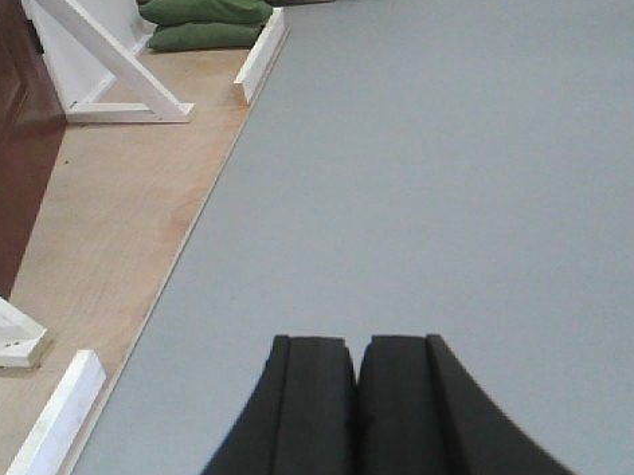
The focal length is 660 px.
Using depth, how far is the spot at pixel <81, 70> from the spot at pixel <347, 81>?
867 mm

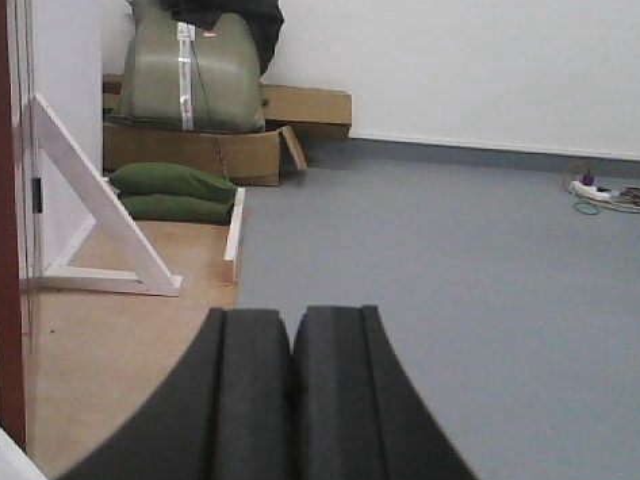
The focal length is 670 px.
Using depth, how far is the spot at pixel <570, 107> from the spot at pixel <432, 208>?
1112 mm

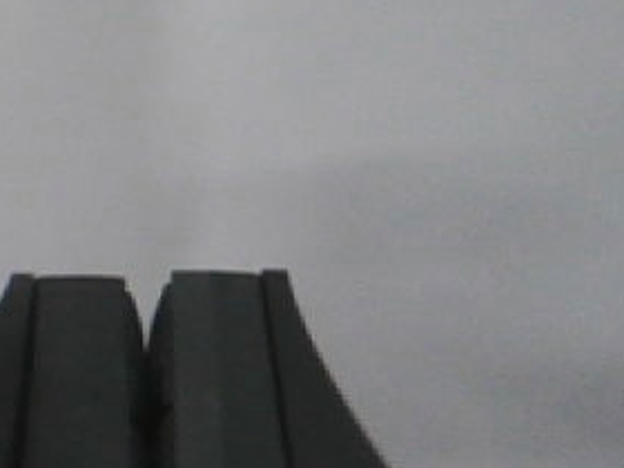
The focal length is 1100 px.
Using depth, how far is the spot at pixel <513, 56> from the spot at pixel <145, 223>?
162 mm

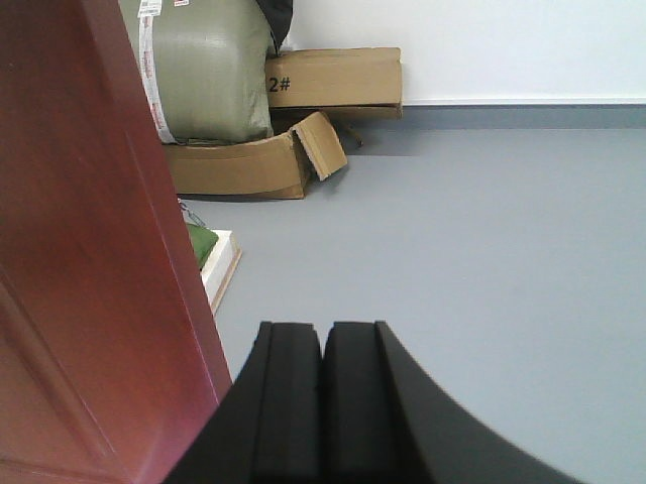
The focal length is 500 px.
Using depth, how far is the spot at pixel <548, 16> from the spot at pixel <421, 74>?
492 mm

